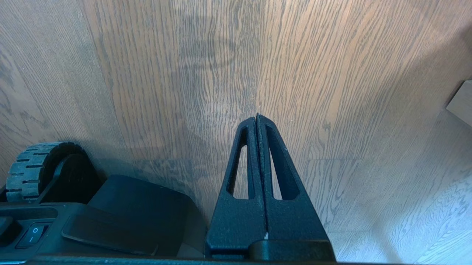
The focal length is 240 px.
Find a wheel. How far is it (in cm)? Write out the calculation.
Pixel: (33, 168)
Edge pixels: (24, 151), (50, 180)
Apparent span = √((50 - 24)² + (180 - 151)²) = 39 px
Physical span ≈ 6.6 cm
Depth = focal length · physical span / apparent span = 240 · 6.6 / 39 = 40.6 cm
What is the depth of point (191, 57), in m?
0.375
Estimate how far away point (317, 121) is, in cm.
45.7
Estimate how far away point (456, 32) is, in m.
0.365
